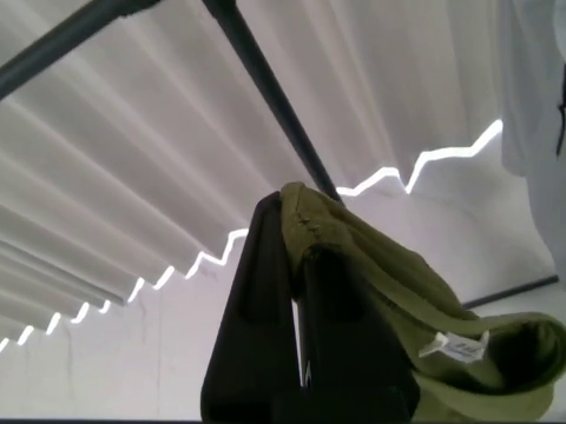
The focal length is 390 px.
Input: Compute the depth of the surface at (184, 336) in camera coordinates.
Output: The depth is 1429 millimetres.
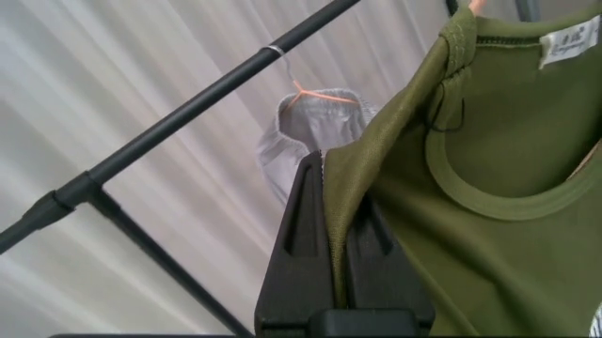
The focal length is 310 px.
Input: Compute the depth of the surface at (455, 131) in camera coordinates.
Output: The depth is 133 millimetres.
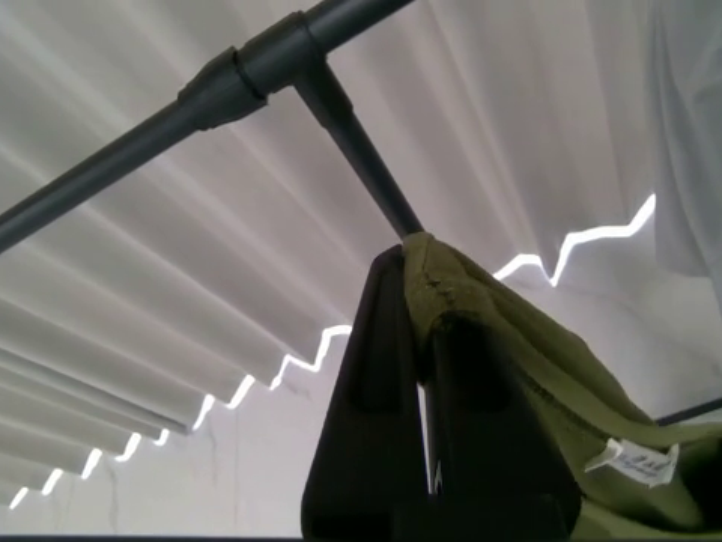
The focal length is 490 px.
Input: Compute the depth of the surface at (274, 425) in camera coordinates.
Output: The depth is 1510 millimetres.
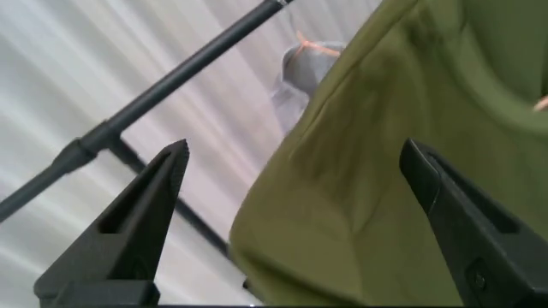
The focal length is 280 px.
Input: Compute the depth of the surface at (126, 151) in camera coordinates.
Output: The depth is 386 millimetres.
